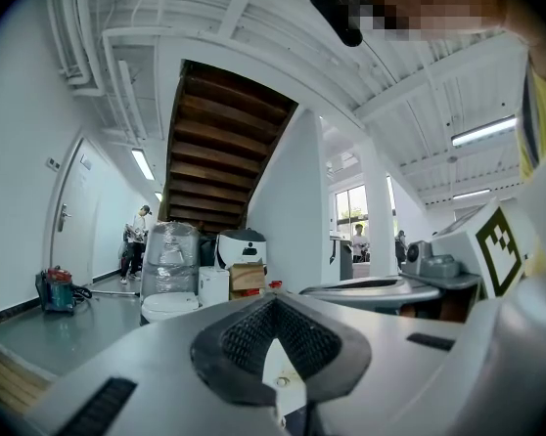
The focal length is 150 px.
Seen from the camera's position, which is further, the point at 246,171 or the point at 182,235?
the point at 246,171

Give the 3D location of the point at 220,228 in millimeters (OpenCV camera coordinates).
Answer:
(-956, 188, 2612)

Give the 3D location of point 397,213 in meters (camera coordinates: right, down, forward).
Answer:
(5.316, -0.198, 5.179)

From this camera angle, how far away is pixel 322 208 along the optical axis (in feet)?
3.866

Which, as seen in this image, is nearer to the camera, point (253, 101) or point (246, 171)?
point (253, 101)

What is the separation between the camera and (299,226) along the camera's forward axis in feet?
4.527

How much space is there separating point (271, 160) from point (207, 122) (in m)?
1.001

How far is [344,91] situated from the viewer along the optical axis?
1289 mm

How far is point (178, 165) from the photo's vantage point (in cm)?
166.8

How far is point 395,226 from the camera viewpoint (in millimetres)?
5197

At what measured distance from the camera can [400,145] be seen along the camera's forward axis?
1.889 metres

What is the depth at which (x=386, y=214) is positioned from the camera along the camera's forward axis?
1.396 metres

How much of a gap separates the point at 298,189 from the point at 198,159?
1.326 metres

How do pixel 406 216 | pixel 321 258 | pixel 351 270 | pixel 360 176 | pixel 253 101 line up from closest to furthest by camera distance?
pixel 321 258 → pixel 253 101 → pixel 351 270 → pixel 406 216 → pixel 360 176

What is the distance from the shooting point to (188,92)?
115.7 cm

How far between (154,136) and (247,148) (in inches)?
68.73

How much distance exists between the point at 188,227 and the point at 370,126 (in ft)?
8.704

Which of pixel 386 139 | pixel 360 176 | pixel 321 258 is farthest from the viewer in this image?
pixel 360 176

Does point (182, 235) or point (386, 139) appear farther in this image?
point (386, 139)

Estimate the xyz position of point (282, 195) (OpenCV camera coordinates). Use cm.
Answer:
(10.9, -27.0, 171.3)

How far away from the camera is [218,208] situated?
2.304 meters

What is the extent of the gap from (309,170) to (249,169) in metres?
0.908

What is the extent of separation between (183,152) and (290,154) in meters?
1.280
